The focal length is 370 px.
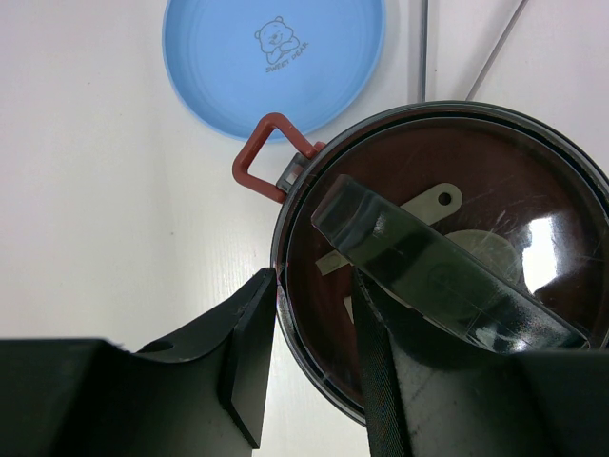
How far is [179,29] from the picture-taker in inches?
13.50

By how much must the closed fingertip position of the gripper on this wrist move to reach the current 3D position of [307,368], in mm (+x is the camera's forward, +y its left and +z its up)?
(12, 2, -42)

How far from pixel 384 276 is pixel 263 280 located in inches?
1.62

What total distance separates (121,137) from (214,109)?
10.6 centimetres

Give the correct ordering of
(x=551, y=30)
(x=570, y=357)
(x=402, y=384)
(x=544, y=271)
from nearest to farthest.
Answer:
(x=570, y=357), (x=402, y=384), (x=544, y=271), (x=551, y=30)

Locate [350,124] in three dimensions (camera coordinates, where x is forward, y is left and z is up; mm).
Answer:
(333, -37, 94)

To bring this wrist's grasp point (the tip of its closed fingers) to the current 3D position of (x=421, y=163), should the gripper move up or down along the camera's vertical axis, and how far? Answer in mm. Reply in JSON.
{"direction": "up", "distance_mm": 47}

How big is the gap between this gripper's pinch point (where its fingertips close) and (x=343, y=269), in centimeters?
2.2

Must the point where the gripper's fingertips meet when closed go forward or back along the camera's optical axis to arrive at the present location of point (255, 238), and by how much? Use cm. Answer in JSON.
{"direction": "forward", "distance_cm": 19.9}

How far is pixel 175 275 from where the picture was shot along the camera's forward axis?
1.192 feet

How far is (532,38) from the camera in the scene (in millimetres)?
306

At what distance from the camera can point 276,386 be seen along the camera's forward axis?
1.137 ft

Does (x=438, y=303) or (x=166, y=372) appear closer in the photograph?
(x=166, y=372)

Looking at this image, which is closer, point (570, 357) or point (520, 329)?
point (570, 357)

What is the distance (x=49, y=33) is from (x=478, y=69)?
1.407 ft

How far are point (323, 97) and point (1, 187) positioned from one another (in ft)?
1.183

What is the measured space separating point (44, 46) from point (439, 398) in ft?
1.640

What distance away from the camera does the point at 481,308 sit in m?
0.113

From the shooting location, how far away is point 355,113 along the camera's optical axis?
0.332 metres

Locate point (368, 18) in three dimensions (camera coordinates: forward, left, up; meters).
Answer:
(0.320, -0.051, 0.183)

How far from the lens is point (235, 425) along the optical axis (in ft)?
0.257

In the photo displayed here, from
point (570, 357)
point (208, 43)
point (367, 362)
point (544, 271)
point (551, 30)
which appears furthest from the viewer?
point (208, 43)

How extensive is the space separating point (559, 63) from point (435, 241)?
28.8 cm

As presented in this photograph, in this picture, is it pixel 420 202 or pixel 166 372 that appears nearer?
pixel 166 372

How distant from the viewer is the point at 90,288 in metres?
0.380

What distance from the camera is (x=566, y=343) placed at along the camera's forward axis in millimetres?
109

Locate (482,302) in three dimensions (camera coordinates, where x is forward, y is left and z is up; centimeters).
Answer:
(11.3, -5.3, -2.2)
